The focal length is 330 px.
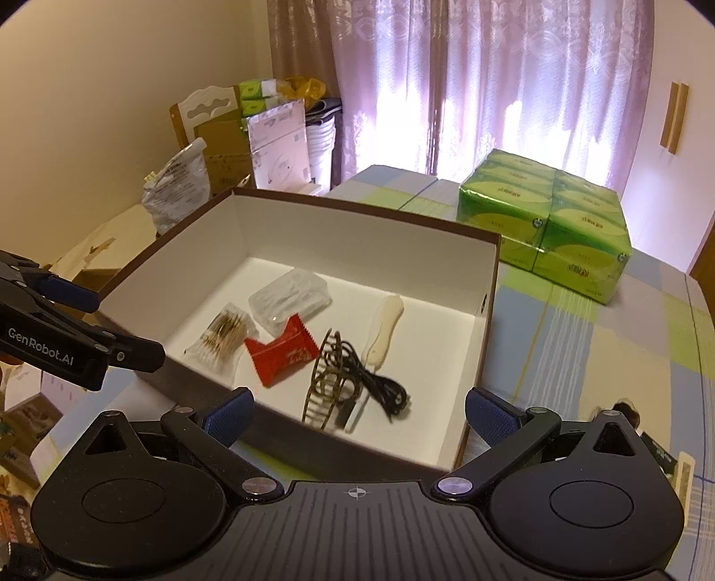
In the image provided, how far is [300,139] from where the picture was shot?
1.280 metres

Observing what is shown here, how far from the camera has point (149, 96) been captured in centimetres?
115.3

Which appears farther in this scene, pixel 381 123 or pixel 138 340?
pixel 381 123

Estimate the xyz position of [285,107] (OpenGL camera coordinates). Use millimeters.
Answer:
(-274, 790, -1113)

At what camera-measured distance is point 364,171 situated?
69.7 cm

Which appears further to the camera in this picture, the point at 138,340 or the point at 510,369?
the point at 510,369

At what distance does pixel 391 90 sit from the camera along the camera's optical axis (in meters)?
1.293

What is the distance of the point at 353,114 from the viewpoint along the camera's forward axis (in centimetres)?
148.5

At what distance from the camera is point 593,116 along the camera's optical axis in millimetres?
921

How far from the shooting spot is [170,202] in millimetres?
985

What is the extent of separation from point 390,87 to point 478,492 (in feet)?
5.349

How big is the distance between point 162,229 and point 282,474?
3.384 ft

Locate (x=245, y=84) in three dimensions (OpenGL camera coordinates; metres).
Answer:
(-0.479, 0.978, -1.151)

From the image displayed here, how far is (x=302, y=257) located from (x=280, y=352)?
0.525 feet

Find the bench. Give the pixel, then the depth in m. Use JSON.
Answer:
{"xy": [603, 331], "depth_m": 0.360}

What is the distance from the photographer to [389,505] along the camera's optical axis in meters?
0.053

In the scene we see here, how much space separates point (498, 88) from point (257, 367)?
142.9 centimetres

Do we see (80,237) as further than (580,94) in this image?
Yes
